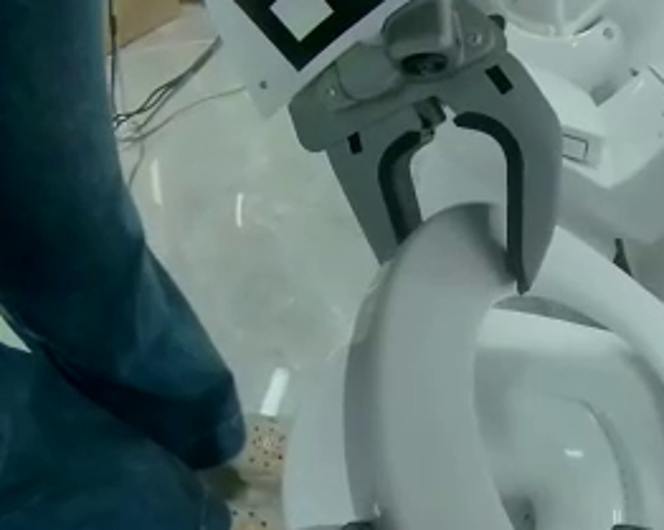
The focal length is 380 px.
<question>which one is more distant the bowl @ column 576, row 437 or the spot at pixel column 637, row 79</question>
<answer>The spot at pixel column 637, row 79.</answer>
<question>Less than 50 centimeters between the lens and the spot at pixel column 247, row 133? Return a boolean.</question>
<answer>False</answer>
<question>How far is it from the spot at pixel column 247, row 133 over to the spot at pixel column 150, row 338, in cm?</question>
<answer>~92.9 centimeters.</answer>
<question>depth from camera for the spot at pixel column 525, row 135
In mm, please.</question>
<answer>~152 millimeters.</answer>
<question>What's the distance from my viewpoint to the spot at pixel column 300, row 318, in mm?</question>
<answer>~800 millimeters.</answer>
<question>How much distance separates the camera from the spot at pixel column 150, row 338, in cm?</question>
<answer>~38.9 centimeters.</answer>
